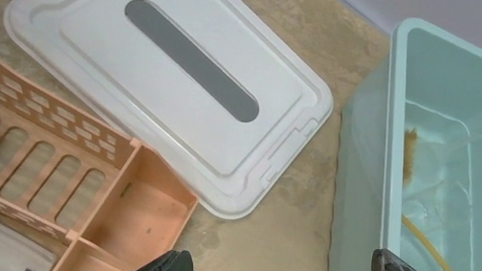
Someone wants to drag the white lid to the bin at (443, 92). Do they drag it right or left in the picture?
1) left
2) right
Answer:
2
Tell me if the white lid is up or down from the bin at (443, 92) in this photo.
1) up
2) down
Answer:
1
Does forward motion of 0.2 m put the gripper's fingertips on the near side of the point level with the bin at (443, 92)?
1) No
2) Yes
Answer:
2
